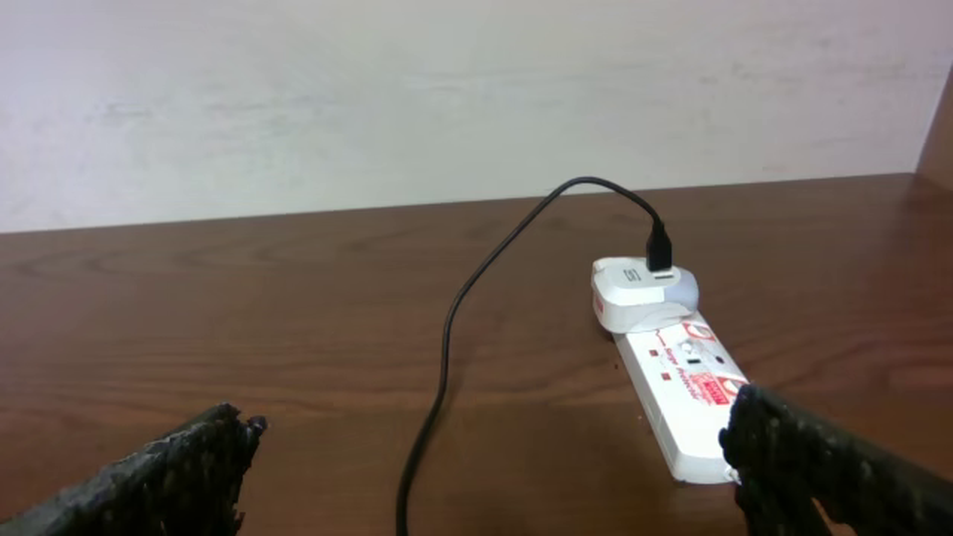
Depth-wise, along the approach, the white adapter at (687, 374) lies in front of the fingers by 17.8 cm.
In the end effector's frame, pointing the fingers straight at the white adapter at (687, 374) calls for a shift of 13.5 cm to the right and 11.8 cm down.
